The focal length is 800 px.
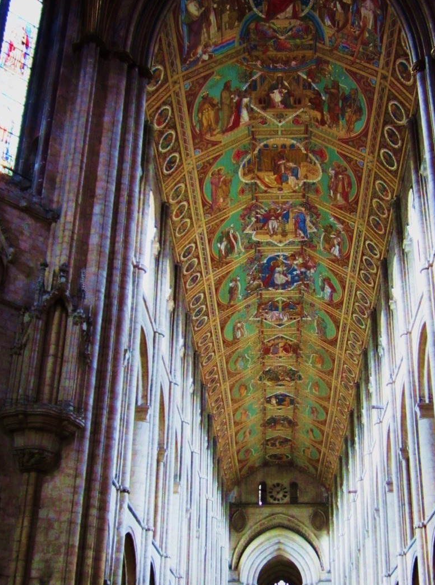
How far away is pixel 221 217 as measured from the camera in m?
25.4

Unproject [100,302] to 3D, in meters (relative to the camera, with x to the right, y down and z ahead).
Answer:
(-1.98, 0.18, 13.73)

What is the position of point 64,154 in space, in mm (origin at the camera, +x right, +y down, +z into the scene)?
(-2761, -2482, 14872)

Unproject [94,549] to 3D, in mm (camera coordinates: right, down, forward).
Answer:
(-1855, 3884, 12061)

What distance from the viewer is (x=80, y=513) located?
473 inches

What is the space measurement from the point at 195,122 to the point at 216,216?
4.12 m

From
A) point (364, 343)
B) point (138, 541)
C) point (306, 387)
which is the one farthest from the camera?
point (306, 387)

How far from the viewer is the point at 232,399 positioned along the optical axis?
3641 centimetres

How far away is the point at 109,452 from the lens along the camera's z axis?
12862mm

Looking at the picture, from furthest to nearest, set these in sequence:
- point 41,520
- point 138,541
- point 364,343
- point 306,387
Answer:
point 306,387 → point 364,343 → point 138,541 → point 41,520

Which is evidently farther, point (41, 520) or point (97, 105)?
point (97, 105)

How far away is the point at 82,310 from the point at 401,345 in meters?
11.4

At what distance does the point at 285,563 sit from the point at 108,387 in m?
40.2

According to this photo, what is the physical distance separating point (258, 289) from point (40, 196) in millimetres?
16420

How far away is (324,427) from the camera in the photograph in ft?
127

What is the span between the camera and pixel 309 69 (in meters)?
21.5

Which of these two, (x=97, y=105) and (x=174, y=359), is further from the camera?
(x=174, y=359)

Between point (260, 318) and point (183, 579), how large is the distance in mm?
10529

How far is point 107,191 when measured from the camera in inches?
580

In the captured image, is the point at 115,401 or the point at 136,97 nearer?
the point at 115,401

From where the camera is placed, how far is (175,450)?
80.8ft

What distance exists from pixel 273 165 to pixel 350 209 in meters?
2.74

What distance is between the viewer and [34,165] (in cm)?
1445
